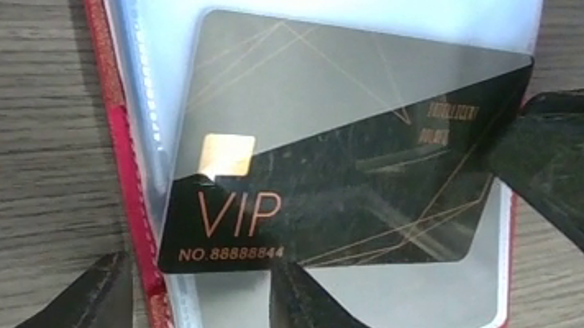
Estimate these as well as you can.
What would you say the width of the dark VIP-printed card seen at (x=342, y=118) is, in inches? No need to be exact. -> 2 inches
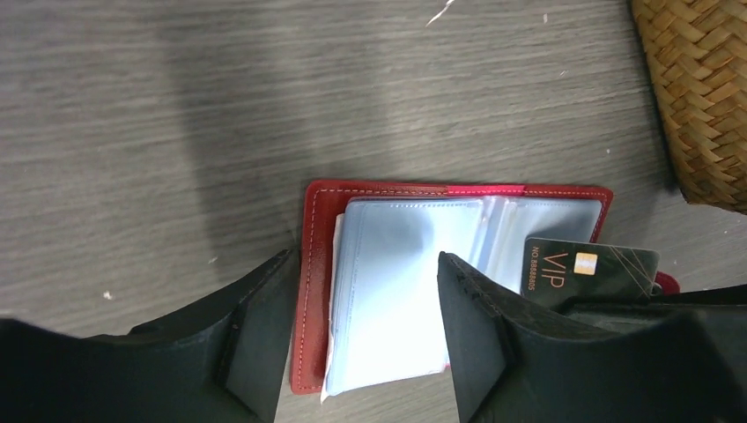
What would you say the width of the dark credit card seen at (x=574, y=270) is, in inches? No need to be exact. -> 1 inch
